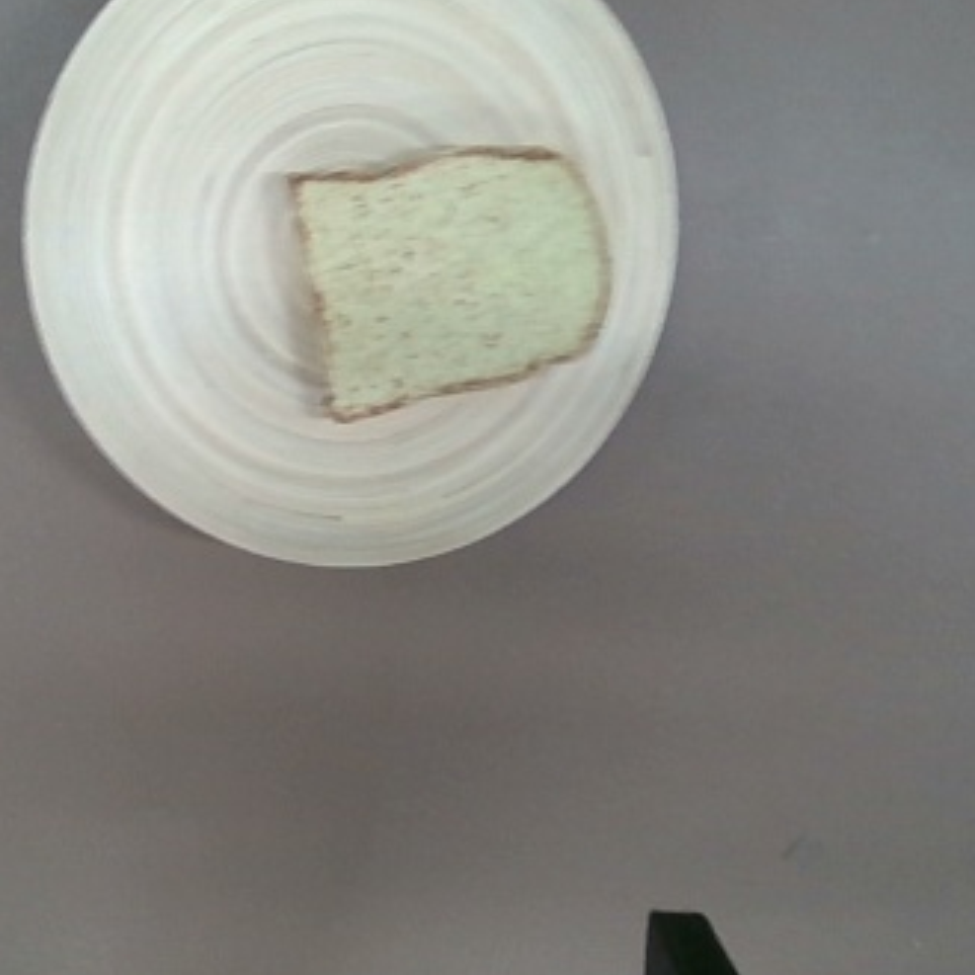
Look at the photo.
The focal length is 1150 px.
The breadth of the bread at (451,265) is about 14 centimetres.
